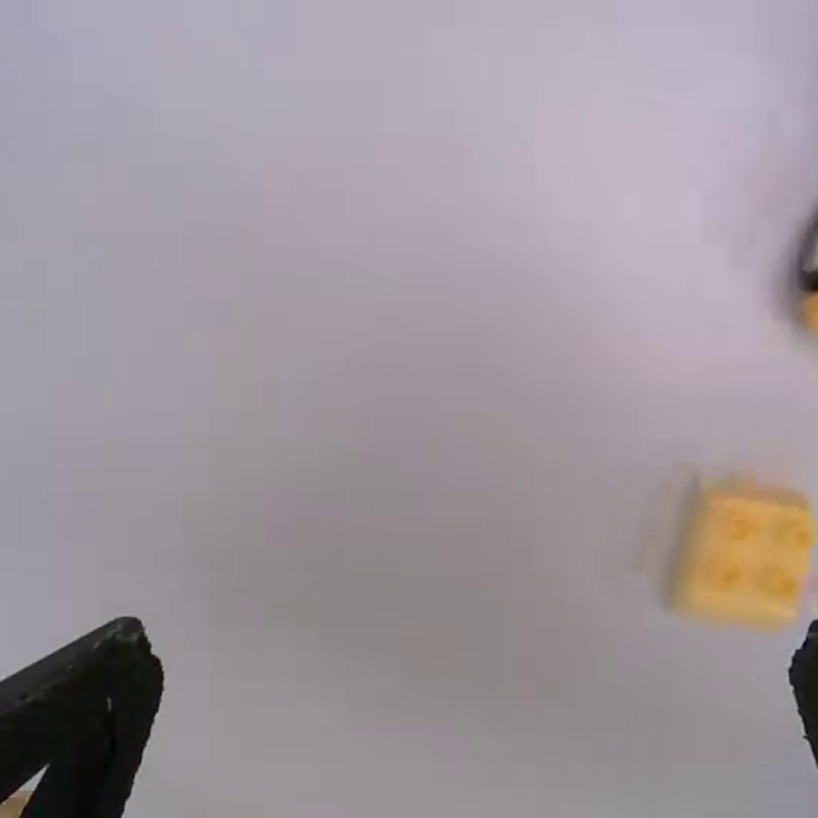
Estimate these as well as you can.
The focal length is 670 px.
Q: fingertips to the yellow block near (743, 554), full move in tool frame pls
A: 3.3 inches right, 2.1 inches down, 3.7 inches forward.
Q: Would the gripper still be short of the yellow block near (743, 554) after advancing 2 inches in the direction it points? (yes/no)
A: Yes.
